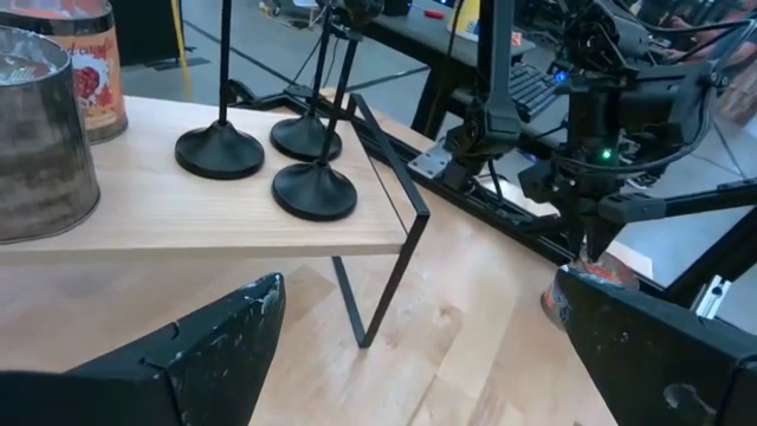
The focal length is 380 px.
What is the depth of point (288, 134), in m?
0.354
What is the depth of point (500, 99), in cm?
56.8
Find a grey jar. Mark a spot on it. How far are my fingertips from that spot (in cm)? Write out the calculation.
Where the fingertips would meet: at (417, 284), depth ≈ 11.0 cm
Grey jar: at (43, 135), depth ≈ 18.3 cm
Forward = object depth - fingertip depth = 18.3 - 11.0 = 7.3 cm
Right of the fingertips ≈ -17.4 cm
Down from the fingertips ≈ -5.9 cm
Distance = √(forward² + right² + down²) = √(7.3² + (-17.4)² + (-5.9)²) = 19.8 cm
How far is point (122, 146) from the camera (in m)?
0.293
